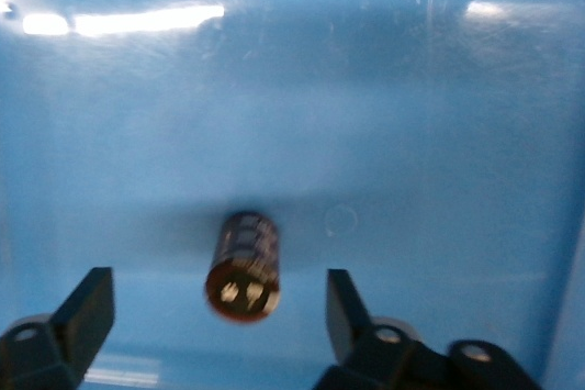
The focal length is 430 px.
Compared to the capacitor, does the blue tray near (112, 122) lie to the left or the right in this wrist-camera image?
Left.
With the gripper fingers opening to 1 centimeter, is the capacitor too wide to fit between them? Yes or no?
Yes.
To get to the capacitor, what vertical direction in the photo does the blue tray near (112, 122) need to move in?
Down.
